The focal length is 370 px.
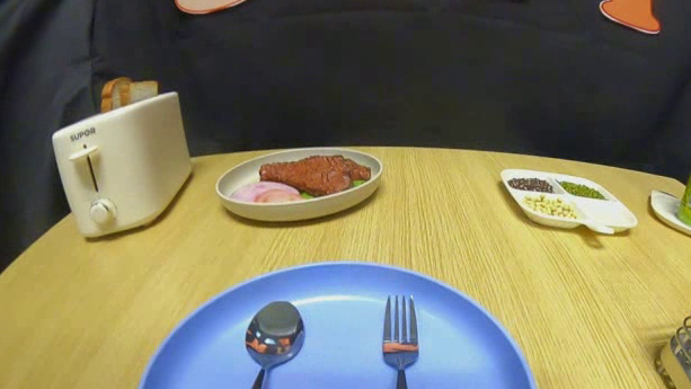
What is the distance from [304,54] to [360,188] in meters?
0.454

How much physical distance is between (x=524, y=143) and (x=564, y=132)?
0.302 ft

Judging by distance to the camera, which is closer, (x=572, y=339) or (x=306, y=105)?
(x=572, y=339)

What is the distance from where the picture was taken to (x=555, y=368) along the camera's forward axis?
17.4cm

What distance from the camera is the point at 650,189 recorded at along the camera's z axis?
47.4cm

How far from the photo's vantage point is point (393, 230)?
14.03 inches

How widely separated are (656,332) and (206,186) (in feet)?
1.864

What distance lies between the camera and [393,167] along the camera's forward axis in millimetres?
544

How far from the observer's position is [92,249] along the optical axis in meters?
0.365

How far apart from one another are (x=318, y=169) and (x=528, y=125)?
464 millimetres

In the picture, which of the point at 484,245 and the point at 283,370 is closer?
the point at 283,370

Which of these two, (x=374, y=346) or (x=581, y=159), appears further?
(x=581, y=159)

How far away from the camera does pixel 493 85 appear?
0.653 meters

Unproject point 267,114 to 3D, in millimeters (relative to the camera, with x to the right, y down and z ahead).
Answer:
(-166, -201, 762)

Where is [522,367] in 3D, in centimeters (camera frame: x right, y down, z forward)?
(8.7, 9.5, 14.8)

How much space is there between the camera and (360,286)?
0.810ft

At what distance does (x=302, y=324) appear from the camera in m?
0.214

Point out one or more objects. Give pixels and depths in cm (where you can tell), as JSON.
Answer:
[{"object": "pale yellow woodgrain table", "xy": [45, 365]}, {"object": "toaster", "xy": [118, 162], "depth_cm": 36.1}]
